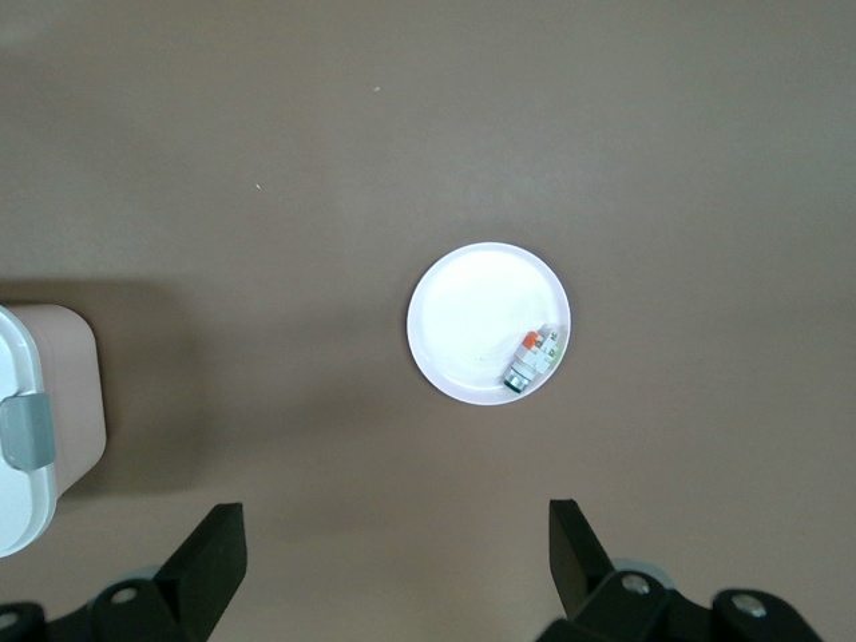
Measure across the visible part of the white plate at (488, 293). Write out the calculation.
Physical span ~ 18.5 cm
Edge pixels: (431, 381), (546, 266)
Span in the image = sqrt((546 - 431)**2 + (381 - 266)**2) = 163 px
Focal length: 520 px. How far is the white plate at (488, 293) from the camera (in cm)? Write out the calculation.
Depth = focal length * physical span / span in the image = 520 * 18.5 / 163 = 59.0 cm
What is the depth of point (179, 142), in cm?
55.7
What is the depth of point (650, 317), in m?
0.61
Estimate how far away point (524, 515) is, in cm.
63.5
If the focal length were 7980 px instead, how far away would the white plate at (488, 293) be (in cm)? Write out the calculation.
Depth = focal length * physical span / span in the image = 7980 * 18.5 / 163 = 905.7 cm
